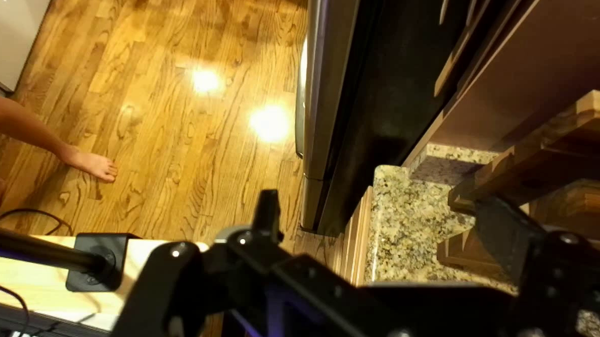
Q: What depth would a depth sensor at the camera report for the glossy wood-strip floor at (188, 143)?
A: I'd say 66.7 inches.
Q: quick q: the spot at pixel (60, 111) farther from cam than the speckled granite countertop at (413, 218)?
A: yes
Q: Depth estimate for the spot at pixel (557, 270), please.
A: About 3.6 inches.
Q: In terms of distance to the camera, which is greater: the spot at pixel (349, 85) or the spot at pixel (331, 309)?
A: The spot at pixel (349, 85) sits farther back.
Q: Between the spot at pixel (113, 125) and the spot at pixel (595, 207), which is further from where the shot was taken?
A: The spot at pixel (113, 125) is more distant.
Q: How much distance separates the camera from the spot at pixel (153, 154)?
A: Roughly 66.0 inches from the viewpoint.
